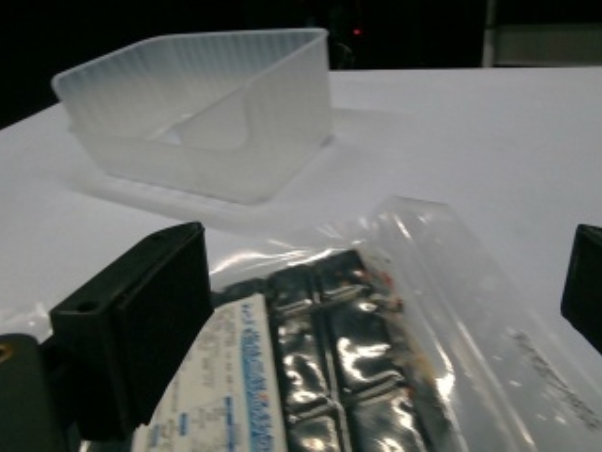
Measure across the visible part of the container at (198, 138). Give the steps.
True size ≈ 24.6 cm
Edge pixels: (72, 124), (329, 113)
Apparent size = sqrt((329 - 72)^2 + (124 - 113)^2) = 257 px
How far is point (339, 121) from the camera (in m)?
0.411
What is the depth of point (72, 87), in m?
0.378
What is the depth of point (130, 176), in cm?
37.4
